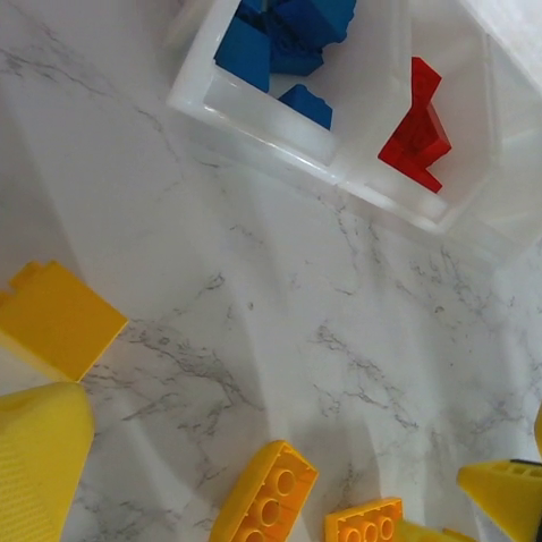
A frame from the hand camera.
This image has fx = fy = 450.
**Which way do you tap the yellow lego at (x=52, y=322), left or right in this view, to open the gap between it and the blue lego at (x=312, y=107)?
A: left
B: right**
A

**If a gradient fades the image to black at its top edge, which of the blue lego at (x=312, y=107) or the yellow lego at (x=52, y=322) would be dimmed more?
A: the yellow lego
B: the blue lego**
B

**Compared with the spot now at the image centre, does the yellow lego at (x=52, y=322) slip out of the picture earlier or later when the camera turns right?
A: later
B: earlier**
B

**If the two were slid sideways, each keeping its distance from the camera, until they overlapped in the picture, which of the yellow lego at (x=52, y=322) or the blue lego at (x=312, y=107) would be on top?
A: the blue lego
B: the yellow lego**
B

